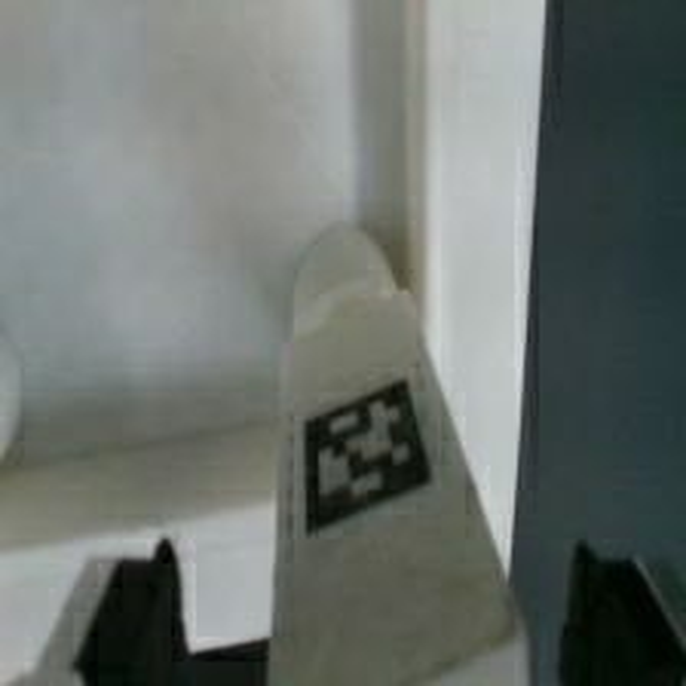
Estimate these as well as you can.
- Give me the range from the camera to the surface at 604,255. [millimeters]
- Close to 159 mm.
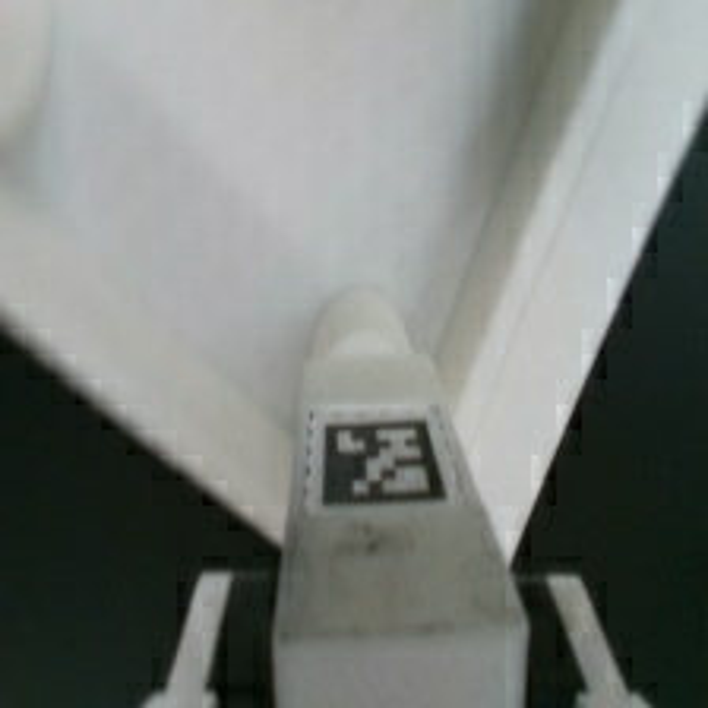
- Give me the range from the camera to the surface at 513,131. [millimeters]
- Close to 146 mm.
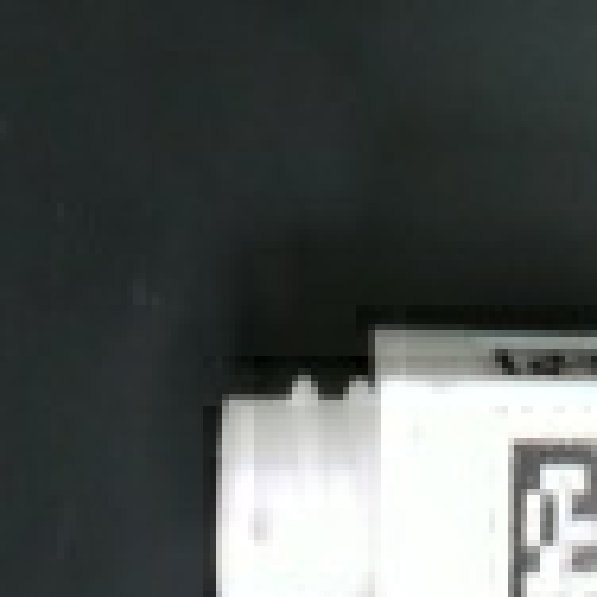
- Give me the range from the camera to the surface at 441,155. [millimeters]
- Close to 184 mm.
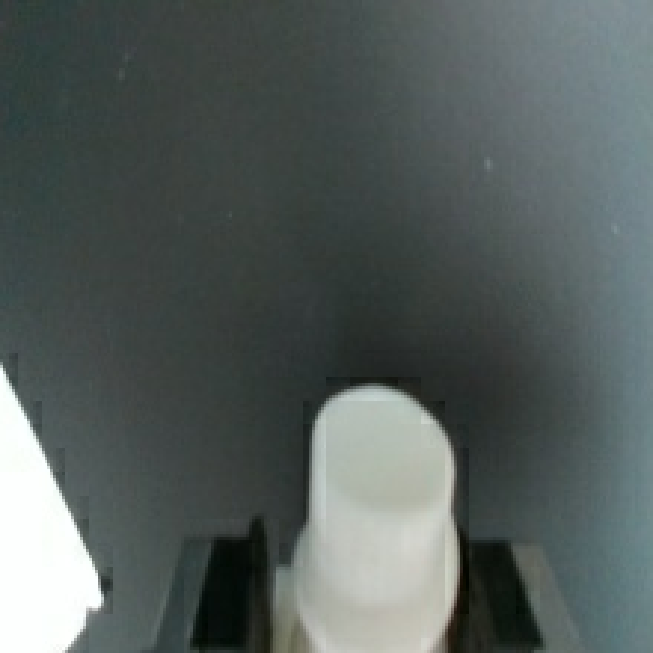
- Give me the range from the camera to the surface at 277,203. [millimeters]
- Close to 102 mm.
